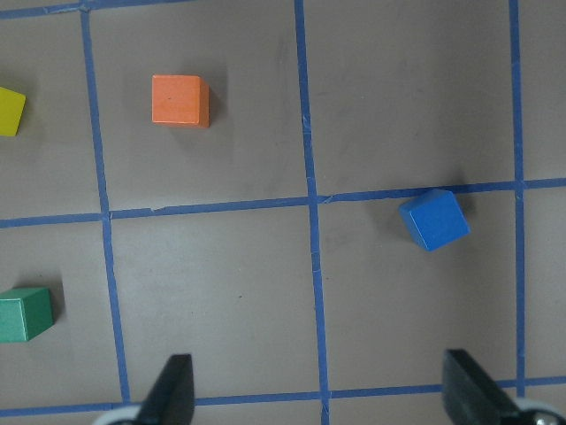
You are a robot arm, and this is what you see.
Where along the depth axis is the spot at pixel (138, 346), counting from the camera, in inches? It's about 19.8 in away.
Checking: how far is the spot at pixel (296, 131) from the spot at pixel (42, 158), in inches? My estimate is 11.9 in.
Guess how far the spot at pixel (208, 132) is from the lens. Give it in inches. About 18.7 in from the camera.
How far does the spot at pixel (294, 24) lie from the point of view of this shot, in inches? Maybe 18.2 in.
